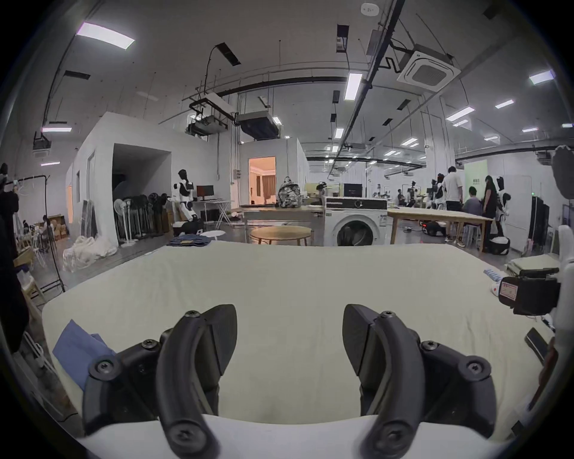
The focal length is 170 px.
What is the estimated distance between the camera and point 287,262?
2.604 feet

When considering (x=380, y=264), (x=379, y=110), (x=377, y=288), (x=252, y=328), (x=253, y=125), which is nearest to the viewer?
(x=252, y=328)

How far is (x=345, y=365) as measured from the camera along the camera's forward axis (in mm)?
256

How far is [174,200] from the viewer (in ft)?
10.637

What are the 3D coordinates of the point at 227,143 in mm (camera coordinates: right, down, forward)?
(-2284, -3281, 5684)

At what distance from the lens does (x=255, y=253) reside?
0.910m

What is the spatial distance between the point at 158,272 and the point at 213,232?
55.30 inches

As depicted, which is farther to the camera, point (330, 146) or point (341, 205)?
point (330, 146)

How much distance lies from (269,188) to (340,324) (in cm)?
695.8

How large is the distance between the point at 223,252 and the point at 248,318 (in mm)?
570

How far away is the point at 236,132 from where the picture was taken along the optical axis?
232.36 inches

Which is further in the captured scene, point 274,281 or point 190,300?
point 274,281

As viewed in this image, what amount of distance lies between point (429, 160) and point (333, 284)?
7367 millimetres

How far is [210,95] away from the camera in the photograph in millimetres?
2962

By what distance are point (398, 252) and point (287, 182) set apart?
131.2 cm

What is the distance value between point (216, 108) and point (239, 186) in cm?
323.5

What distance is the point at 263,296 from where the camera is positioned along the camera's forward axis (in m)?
0.516

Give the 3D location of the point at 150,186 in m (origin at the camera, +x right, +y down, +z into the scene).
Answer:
(-4.425, -1.416, 4.259)

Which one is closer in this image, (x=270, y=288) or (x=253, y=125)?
(x=270, y=288)

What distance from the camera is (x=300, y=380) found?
233 millimetres

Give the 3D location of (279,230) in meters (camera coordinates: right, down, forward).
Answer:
(-0.092, 0.008, 2.077)

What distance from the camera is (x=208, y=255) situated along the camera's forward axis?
84.6 cm

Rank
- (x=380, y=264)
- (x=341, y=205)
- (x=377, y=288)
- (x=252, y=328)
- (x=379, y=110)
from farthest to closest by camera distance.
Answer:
(x=379, y=110), (x=341, y=205), (x=380, y=264), (x=377, y=288), (x=252, y=328)
